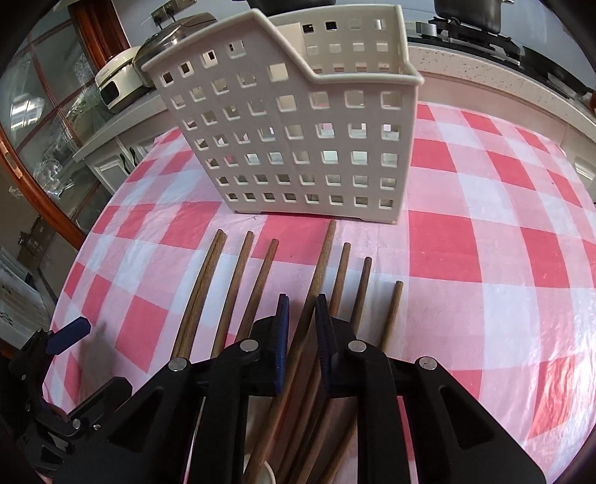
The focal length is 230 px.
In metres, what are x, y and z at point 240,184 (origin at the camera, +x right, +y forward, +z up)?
(-0.043, 0.163, 0.046)

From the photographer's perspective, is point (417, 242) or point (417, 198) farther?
point (417, 198)

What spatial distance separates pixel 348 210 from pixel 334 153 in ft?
0.15

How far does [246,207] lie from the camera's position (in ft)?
0.61

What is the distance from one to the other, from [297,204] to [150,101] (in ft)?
1.54

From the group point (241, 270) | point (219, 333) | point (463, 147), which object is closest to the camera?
point (219, 333)

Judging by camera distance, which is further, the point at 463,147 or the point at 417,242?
the point at 463,147

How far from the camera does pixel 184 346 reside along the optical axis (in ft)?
0.45

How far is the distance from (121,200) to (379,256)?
1.276ft

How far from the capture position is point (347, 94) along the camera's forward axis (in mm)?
89

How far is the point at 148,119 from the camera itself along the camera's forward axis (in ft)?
1.32

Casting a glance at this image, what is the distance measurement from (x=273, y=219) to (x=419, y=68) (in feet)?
0.98

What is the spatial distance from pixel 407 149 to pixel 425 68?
0.26 m

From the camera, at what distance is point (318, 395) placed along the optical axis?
4.20 inches

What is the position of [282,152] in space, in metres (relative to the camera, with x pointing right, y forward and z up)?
(-0.010, 0.128, 0.056)

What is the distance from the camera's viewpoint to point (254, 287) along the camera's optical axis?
0.15m

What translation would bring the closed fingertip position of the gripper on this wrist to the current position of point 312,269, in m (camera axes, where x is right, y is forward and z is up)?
(0.008, 0.023, 0.021)

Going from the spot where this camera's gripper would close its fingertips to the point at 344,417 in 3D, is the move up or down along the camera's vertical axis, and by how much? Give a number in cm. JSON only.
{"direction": "down", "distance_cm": 5.5}

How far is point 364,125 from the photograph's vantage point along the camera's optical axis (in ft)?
0.34

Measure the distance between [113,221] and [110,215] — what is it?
0.04m

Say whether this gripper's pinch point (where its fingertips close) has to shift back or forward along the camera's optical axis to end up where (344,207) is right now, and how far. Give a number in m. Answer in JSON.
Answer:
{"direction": "forward", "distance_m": 0.026}

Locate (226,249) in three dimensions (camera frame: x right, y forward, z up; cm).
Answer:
(-5.8, 17.9, -0.2)

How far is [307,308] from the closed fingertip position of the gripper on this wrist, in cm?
1.0

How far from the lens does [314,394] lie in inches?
4.24

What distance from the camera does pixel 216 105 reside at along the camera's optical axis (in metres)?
0.11

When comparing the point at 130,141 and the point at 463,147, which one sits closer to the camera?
the point at 463,147

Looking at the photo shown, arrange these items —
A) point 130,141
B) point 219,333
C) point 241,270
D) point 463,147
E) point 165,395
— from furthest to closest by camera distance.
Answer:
point 130,141 > point 463,147 > point 241,270 > point 219,333 > point 165,395
